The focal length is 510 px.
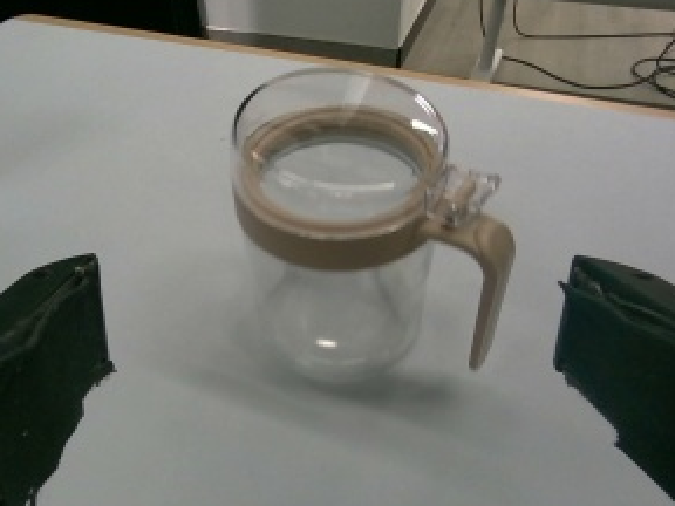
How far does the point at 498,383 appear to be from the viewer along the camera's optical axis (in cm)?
23.3

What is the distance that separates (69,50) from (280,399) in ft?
1.397

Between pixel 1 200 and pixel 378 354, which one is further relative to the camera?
pixel 1 200

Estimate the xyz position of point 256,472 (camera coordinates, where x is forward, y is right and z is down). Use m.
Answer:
(0.203, -0.033, 0.088)

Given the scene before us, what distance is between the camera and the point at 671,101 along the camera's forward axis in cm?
162.8

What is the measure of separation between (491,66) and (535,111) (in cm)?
143.5

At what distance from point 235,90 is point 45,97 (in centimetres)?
16.4

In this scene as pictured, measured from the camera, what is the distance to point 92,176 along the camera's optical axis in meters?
0.333

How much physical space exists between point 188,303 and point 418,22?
187.4 centimetres

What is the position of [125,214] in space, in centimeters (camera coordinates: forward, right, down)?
(30.7, -13.3, -2.4)

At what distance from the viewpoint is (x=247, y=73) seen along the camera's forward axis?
0.432 m

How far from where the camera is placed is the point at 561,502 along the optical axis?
0.200m

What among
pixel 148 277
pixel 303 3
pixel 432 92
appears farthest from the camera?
pixel 303 3

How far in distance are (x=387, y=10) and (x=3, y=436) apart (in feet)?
5.697

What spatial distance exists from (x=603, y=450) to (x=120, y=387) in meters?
0.205

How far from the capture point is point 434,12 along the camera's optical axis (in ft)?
6.794

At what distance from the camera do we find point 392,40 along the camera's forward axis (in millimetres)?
1668

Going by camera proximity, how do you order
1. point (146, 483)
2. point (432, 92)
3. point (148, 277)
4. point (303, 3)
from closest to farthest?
point (146, 483) < point (148, 277) < point (432, 92) < point (303, 3)

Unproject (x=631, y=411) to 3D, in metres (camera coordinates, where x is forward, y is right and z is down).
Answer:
(0.079, 0.043, 0.023)

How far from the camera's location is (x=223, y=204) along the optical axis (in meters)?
0.313

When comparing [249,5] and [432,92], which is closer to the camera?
[432,92]

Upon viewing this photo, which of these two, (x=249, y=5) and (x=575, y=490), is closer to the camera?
(x=575, y=490)

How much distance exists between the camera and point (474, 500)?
0.653 feet
